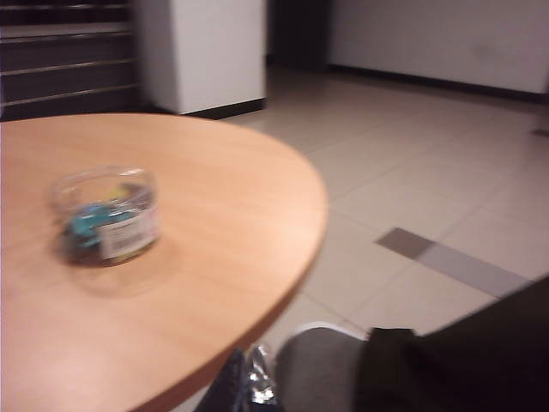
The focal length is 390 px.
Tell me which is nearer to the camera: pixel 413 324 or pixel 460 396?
pixel 460 396

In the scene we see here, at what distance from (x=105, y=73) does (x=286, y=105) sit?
1692 millimetres

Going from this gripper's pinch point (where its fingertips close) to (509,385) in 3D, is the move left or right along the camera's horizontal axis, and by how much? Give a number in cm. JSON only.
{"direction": "right", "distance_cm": 24.5}

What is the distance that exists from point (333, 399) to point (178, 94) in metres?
3.08

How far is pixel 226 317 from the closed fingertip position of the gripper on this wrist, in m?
0.24

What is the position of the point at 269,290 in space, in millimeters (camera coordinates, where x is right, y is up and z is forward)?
(-9, -79, 360)

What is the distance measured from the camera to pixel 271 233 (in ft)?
1.47

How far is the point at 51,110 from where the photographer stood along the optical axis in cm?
316.8

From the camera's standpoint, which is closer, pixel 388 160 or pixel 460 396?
pixel 460 396

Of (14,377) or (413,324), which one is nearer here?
(14,377)

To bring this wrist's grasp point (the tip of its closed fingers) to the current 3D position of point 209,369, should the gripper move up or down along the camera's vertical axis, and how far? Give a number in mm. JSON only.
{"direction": "down", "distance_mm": 86}

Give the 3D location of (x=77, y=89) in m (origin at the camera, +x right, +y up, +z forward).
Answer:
(-1.671, 0.953, 3.248)

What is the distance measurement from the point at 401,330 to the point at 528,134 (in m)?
3.25

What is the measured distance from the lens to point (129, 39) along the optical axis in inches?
133.04

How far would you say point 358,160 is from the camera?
266.1 cm

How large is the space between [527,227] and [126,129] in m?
1.87

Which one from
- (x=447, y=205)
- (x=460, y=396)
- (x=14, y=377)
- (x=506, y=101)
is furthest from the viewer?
(x=506, y=101)

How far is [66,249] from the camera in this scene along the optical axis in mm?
391

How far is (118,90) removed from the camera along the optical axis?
347.9 centimetres

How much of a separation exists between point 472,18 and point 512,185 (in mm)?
2554

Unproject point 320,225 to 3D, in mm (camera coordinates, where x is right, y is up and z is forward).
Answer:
(49, -25, 467)

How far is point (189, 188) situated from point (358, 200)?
5.508 feet

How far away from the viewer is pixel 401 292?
4.789 feet

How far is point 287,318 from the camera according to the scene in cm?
133.5

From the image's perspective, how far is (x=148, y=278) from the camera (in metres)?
0.37

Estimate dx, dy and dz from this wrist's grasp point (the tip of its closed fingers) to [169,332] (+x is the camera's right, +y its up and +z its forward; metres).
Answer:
(-0.079, -0.065, 0.218)

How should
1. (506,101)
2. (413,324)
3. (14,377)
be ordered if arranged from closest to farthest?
(14,377) → (413,324) → (506,101)
